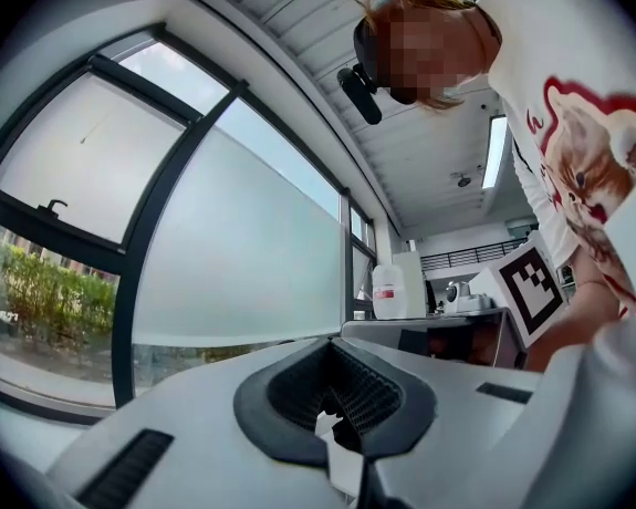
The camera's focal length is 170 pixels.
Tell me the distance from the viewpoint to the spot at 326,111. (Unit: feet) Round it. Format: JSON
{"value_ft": 4}

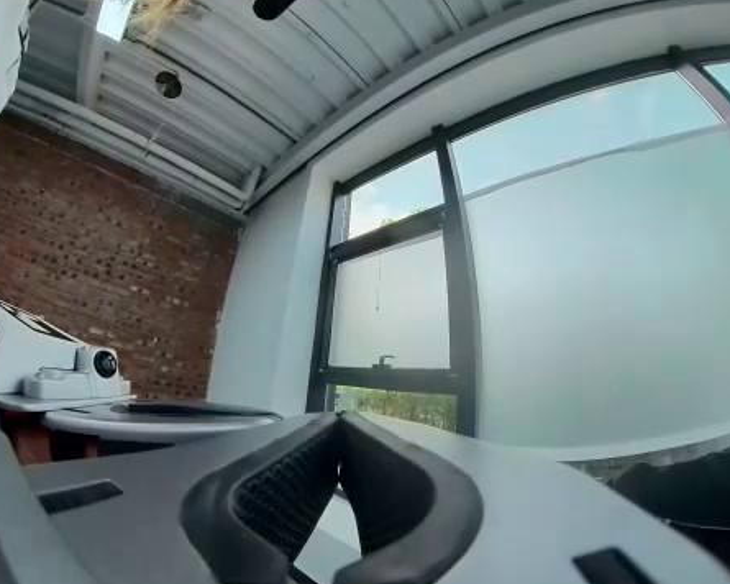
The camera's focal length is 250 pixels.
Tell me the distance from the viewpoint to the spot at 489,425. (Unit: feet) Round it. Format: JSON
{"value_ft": 3}

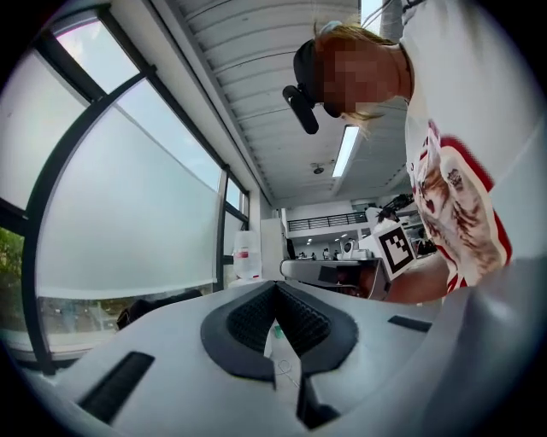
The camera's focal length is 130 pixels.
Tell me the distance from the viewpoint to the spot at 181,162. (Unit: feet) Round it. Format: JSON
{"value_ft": 4}

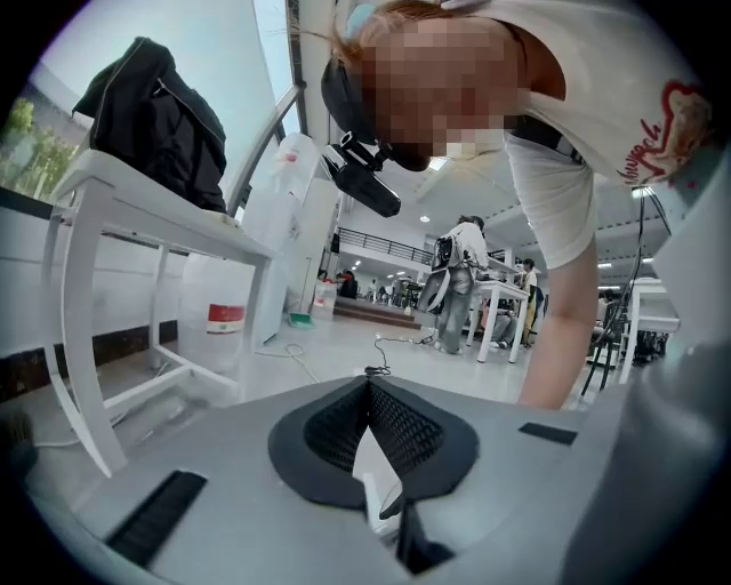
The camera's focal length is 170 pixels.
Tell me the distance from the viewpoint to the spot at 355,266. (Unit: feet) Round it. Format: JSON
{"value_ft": 23}

